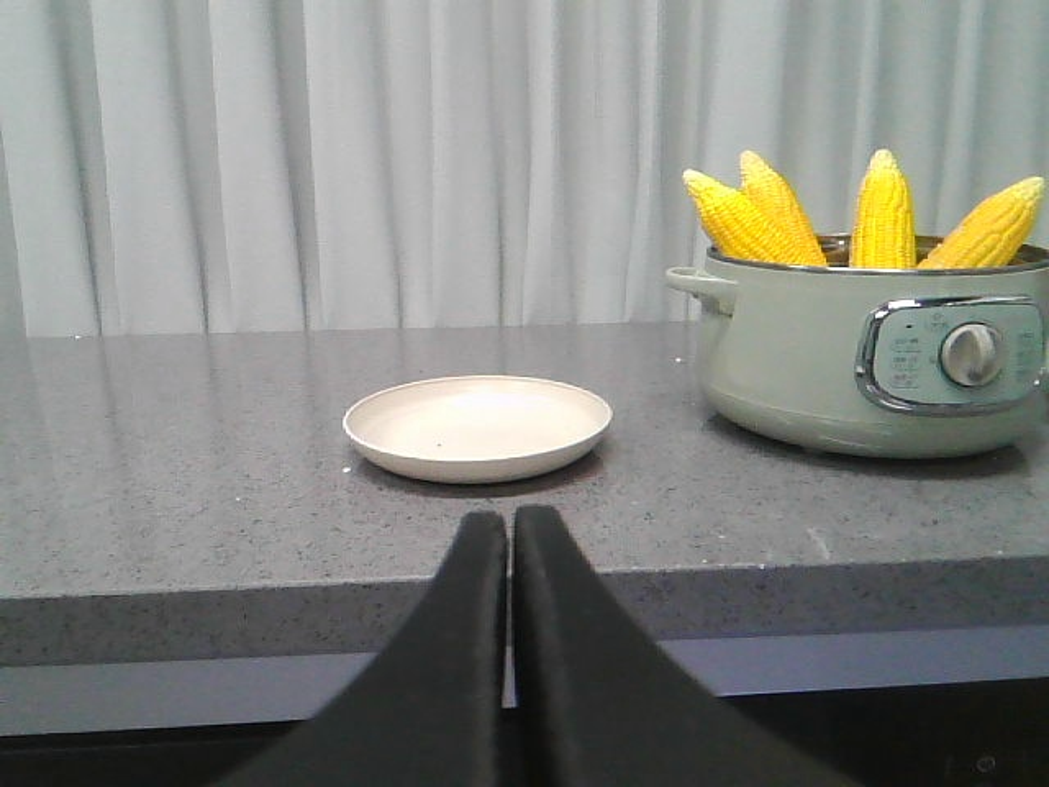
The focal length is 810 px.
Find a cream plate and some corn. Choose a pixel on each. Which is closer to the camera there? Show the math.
Cream plate: at (494, 427), depth ≈ 62.7 cm
Corn: at (989, 236), depth ≈ 56.7 cm
Depths: 56.7 < 62.7
Answer: corn
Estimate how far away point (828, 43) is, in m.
0.967
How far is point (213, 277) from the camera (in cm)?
103.8
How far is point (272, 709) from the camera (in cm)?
44.4
